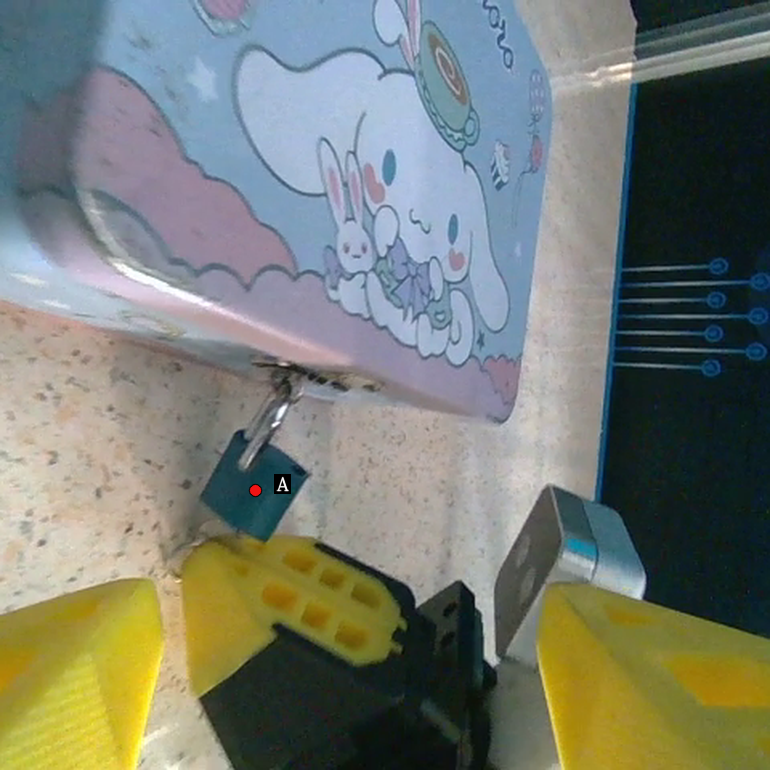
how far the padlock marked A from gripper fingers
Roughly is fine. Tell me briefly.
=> From the fingertips, the distance to the padlock marked A comes to 9 cm.
